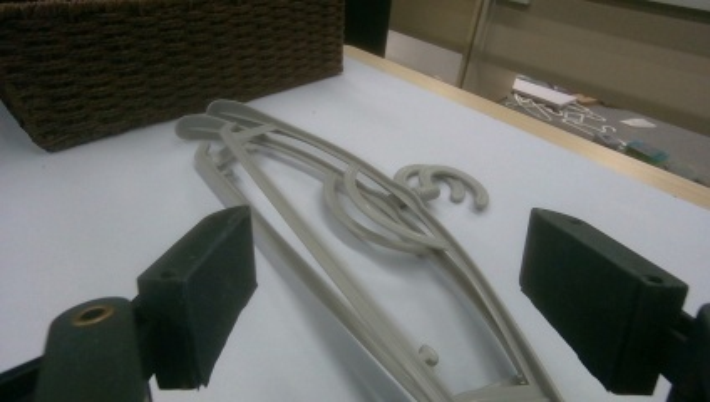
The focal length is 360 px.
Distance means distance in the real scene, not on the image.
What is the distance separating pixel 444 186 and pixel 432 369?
181 mm

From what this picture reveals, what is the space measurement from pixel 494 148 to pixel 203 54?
33.3cm

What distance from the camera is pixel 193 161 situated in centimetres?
34.5

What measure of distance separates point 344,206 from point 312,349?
0.418ft

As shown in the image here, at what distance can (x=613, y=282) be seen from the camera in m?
0.071

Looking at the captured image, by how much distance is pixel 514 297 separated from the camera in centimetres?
24.5

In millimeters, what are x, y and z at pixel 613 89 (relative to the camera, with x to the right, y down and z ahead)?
(1014, -440, 1404)

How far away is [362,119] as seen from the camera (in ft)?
1.416

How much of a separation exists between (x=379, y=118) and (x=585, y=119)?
82.70 inches

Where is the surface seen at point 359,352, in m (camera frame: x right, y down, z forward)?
(0.003, 0.086, 0.209)

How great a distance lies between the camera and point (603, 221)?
0.312m

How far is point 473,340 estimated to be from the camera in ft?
0.715

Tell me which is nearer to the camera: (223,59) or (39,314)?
(39,314)

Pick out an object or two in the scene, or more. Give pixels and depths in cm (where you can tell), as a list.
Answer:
- hangers (352,200)
- basket (166,57): 36.7 cm

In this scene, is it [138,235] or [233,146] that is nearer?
[138,235]

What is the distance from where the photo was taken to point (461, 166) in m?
0.367

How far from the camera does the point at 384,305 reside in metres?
0.234

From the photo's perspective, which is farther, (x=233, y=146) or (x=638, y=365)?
(x=233, y=146)
